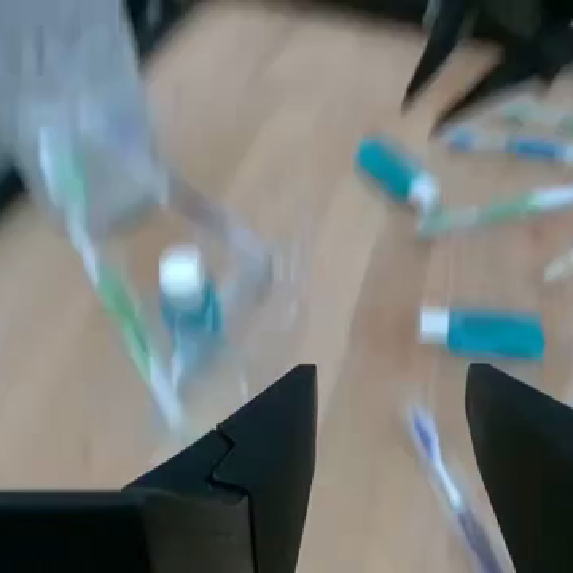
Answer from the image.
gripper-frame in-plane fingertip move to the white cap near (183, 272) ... left 0.097 m / down 0.032 m
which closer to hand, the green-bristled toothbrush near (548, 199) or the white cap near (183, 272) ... white cap
